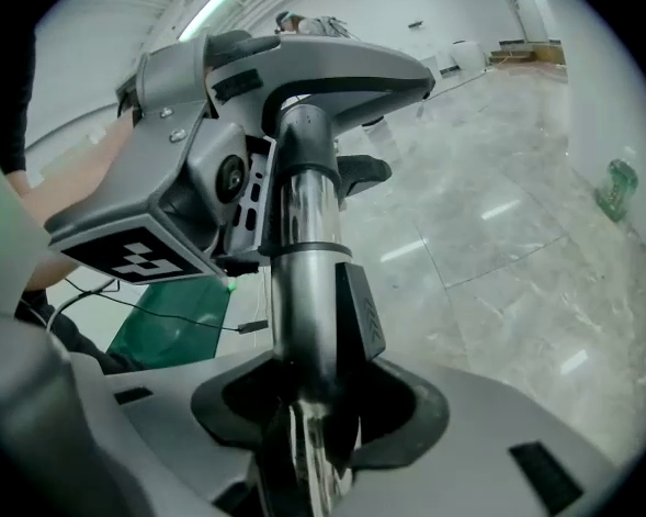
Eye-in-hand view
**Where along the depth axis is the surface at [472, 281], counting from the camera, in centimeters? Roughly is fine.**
32

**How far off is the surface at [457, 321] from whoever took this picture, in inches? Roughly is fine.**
12

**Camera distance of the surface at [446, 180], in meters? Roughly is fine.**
0.53

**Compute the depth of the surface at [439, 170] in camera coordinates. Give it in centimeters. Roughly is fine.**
58

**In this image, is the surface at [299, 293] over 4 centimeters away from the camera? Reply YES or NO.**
YES.

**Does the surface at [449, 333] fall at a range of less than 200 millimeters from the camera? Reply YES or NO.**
NO.

